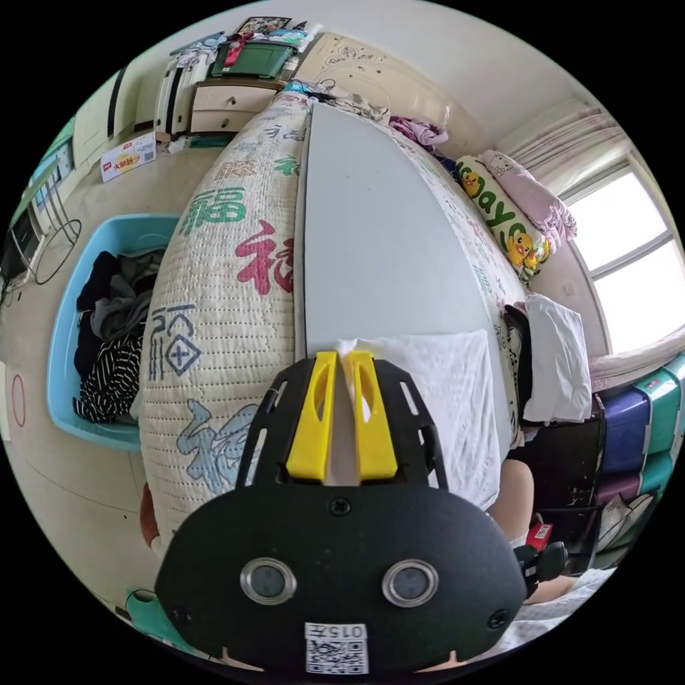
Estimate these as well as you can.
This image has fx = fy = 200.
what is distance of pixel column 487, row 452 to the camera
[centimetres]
About 23.9 centimetres.
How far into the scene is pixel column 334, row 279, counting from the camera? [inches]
Somewhere near 8.4 inches.
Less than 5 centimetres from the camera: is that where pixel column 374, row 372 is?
no
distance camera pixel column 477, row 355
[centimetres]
Close to 26.2 centimetres.
